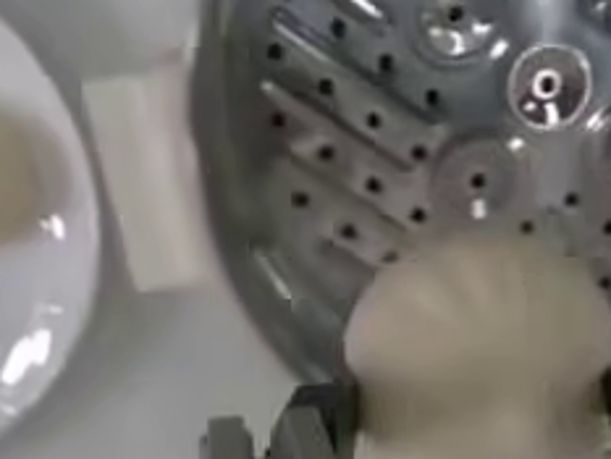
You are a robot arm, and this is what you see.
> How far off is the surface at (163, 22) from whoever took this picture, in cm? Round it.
50 cm
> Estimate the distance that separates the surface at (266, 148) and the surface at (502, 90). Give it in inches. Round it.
4 in
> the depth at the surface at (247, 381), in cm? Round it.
57 cm
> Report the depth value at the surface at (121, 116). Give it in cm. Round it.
32 cm
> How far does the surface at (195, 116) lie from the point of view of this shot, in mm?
310 mm
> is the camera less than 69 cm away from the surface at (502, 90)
yes
